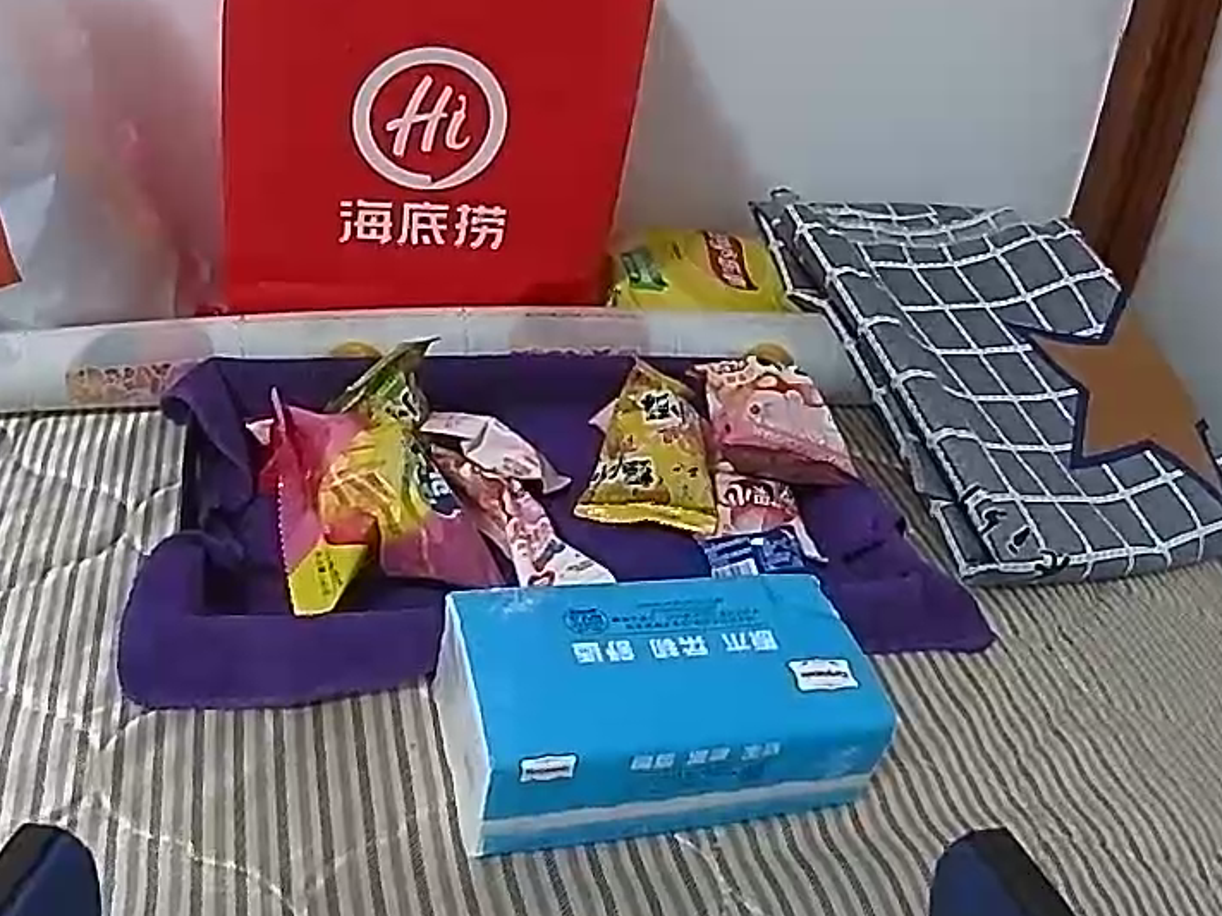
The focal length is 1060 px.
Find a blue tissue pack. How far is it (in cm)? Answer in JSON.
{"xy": [662, 714], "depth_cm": 35.3}
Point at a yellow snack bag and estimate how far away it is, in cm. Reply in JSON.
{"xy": [695, 267], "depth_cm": 68.5}
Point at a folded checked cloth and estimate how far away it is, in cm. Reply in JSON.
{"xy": [1016, 378], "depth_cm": 62.0}
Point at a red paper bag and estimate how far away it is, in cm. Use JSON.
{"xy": [439, 105], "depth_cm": 53.8}
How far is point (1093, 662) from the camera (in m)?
0.487
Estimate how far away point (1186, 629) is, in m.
0.518
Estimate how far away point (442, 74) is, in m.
0.527
